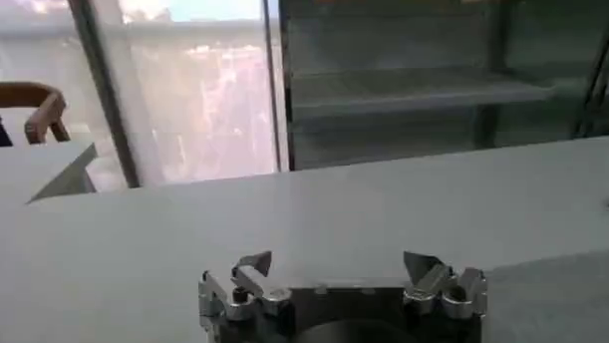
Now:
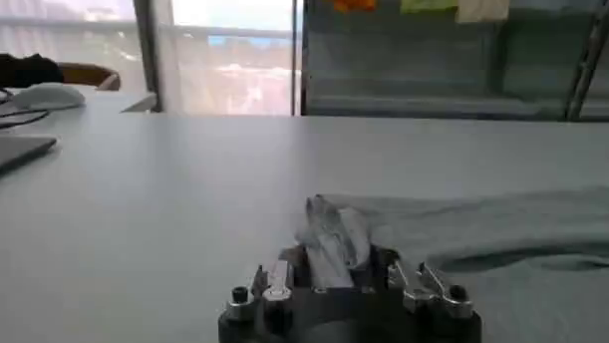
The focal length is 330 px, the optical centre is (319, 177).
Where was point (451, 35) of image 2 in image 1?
[447, 10]
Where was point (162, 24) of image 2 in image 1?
[109, 25]
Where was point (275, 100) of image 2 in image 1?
[253, 100]
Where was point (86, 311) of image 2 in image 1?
out of view
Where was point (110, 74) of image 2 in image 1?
[50, 92]
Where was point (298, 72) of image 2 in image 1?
[277, 68]
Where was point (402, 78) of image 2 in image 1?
[395, 64]
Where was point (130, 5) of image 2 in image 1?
[64, 3]
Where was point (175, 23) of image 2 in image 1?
[126, 21]
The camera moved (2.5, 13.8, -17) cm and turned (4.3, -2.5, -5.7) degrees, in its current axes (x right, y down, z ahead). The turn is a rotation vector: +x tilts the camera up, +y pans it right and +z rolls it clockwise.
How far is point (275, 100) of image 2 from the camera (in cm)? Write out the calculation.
Match in image 1: (253, 100)
Lens distortion: small
With the camera's turn undone = (253, 100) rotated by (-4.3, 2.5, 5.7) degrees = (275, 121)
Parallax in y = 121 - 100 = 21 px
Pixels from centre = 121 - 177 = -56 px
Depth = (focal length * move down - pixels from centre * move ahead) / parallax = (330 * 13.8 - (-56) * (-17)) / 21 = (4554 - 952) / 21 = 3602 / 21 = 171.5 cm
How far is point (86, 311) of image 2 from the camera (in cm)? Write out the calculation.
Match in image 1: out of view, so can't triangulate
Depth: about 17.5 cm
